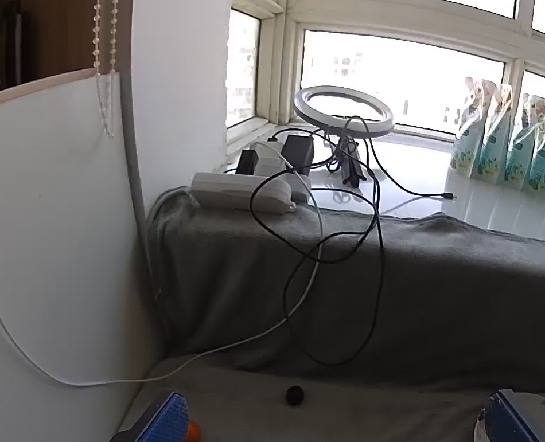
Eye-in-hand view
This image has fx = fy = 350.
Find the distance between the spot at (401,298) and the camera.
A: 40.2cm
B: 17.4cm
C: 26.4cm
A
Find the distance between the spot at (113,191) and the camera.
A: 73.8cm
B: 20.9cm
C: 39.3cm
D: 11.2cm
C
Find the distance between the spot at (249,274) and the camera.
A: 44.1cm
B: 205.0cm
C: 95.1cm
A
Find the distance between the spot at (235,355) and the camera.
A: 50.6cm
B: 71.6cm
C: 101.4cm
A
